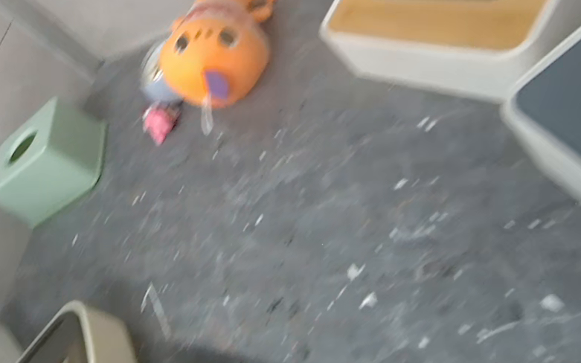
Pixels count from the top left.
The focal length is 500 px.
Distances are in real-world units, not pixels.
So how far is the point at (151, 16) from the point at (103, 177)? About 269 mm.
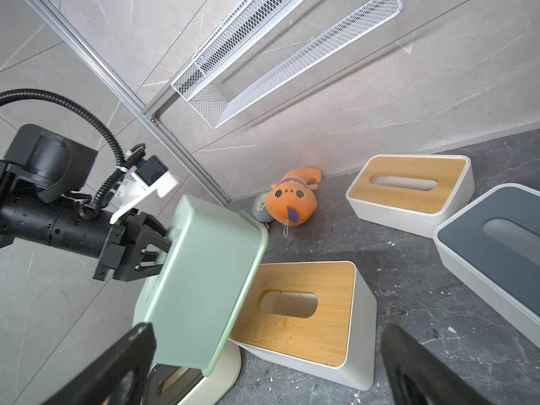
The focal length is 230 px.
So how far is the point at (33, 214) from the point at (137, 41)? About 564 mm.
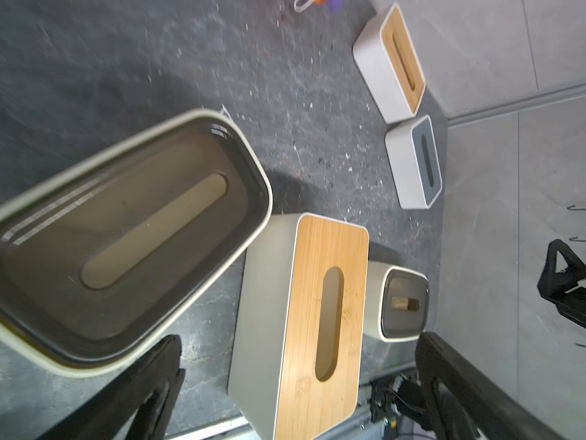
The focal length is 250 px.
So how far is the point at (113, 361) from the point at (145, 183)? About 112 mm.
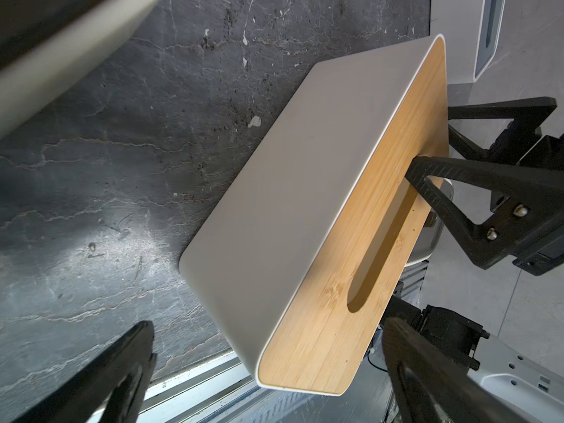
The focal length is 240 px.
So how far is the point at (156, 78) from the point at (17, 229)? About 97 mm.
